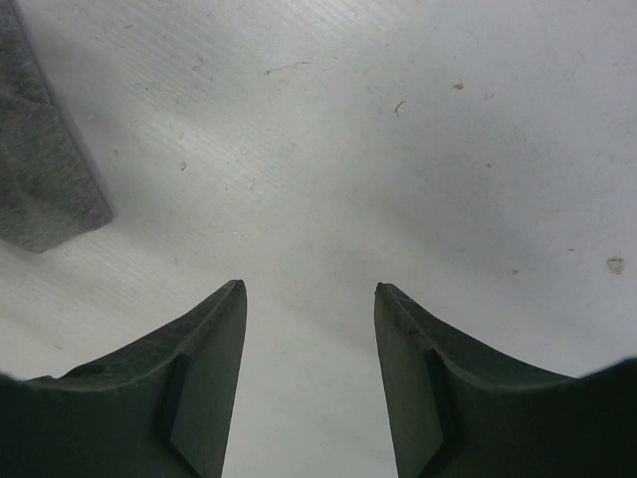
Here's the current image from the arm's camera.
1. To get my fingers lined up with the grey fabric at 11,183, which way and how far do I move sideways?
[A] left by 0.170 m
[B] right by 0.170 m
A
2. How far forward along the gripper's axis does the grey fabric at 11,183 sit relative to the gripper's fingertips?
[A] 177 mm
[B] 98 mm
B
